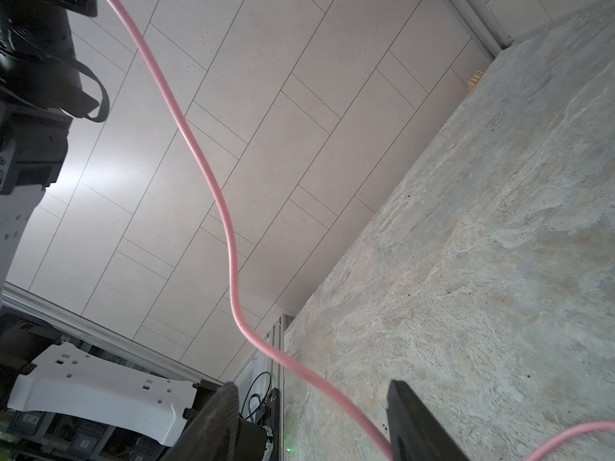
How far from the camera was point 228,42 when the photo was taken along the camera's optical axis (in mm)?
526

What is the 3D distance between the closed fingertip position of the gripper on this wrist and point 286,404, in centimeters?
42.3

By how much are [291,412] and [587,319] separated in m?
0.398

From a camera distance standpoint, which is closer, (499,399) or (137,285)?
(499,399)

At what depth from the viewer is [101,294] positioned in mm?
651

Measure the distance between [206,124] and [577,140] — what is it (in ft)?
1.909

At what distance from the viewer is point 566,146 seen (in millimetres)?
269

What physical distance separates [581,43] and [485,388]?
0.414 meters

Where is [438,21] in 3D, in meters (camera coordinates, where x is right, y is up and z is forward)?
(0.258, 0.381, 0.530)

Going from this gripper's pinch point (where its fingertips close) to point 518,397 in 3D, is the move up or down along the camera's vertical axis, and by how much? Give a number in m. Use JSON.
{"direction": "down", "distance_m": 0.060}

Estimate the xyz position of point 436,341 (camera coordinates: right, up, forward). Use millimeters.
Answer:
(138, -112, 267)

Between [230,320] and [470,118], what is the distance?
0.681 metres

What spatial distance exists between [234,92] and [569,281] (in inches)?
22.91

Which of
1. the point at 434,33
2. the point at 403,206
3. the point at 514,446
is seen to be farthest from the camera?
the point at 434,33

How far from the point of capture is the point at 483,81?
1.603 ft

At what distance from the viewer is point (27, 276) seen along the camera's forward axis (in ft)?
2.063

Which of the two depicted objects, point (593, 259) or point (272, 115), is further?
point (272, 115)

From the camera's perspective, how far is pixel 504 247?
0.861 ft

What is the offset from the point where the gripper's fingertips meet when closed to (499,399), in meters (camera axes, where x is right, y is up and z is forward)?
(0.150, -0.068, 0.102)

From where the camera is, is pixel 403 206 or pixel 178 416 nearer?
pixel 178 416

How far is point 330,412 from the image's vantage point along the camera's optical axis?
0.341 meters

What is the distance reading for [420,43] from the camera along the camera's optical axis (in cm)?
54.0

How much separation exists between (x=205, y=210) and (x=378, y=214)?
1.281 ft

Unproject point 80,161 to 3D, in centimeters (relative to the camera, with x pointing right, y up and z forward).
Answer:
(-47.8, 13.5, 56.9)

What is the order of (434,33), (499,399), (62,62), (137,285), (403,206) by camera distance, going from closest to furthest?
(499,399)
(62,62)
(403,206)
(434,33)
(137,285)

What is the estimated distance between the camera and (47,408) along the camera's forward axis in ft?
0.936

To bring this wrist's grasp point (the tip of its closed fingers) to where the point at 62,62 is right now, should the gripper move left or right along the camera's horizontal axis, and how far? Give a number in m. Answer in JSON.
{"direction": "left", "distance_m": 0.219}
